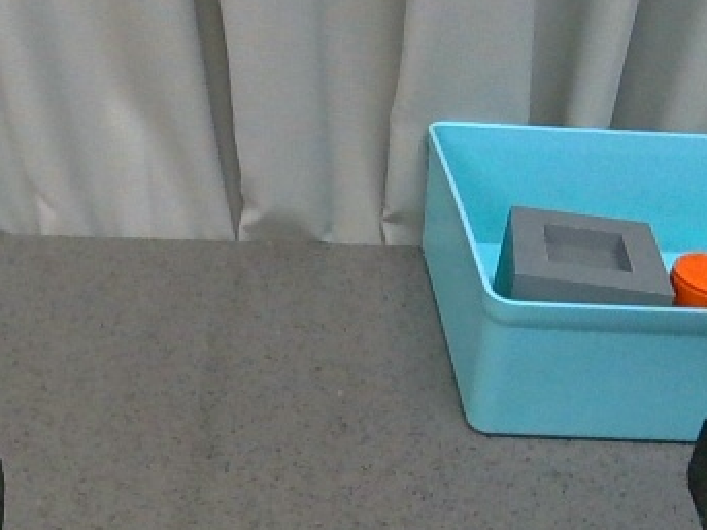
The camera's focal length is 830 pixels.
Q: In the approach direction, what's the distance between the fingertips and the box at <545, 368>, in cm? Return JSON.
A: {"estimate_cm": 29.4}
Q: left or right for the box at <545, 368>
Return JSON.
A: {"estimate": "right"}
